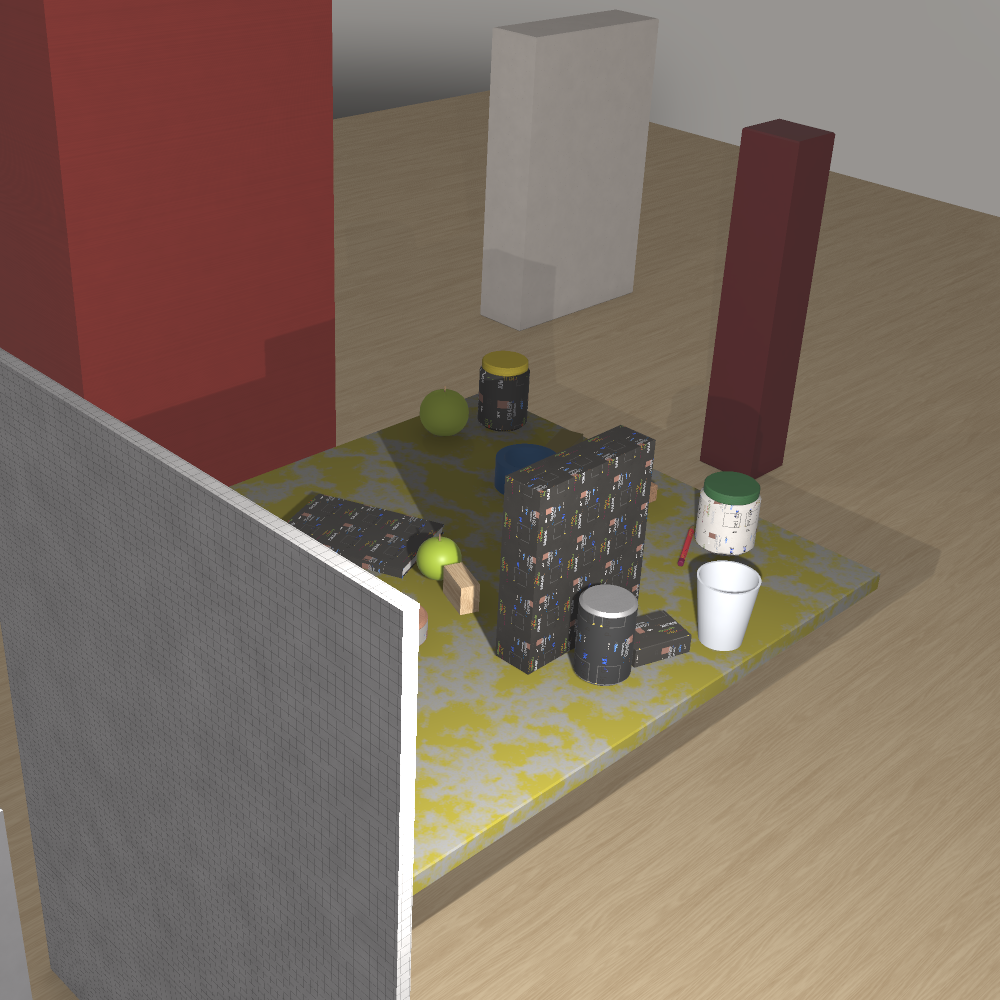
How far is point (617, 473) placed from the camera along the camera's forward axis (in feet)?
5.899

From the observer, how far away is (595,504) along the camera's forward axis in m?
1.788

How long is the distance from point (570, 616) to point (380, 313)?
10.649 feet

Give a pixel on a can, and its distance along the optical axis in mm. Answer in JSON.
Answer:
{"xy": [605, 634], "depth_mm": 1766}

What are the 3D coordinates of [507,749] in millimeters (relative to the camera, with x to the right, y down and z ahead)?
(9, 295, 1689)

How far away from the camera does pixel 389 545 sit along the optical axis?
2.058 metres

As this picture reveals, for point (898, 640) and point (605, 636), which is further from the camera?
point (898, 640)

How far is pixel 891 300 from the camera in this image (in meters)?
5.300

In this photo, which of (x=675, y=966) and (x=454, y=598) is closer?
(x=454, y=598)

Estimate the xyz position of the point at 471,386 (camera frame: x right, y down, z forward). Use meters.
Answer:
(-0.089, -0.353, 4.450)

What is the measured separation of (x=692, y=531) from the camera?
84.57 inches

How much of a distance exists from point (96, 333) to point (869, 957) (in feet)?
6.856

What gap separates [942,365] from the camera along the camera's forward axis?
15.672 ft

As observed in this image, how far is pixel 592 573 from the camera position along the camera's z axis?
72.53 inches

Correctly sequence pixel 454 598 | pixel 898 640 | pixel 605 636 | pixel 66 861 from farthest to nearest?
pixel 898 640 → pixel 66 861 → pixel 454 598 → pixel 605 636

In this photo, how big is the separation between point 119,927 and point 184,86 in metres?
1.892

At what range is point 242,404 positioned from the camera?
3.633 meters

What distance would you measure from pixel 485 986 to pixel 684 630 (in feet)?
2.749
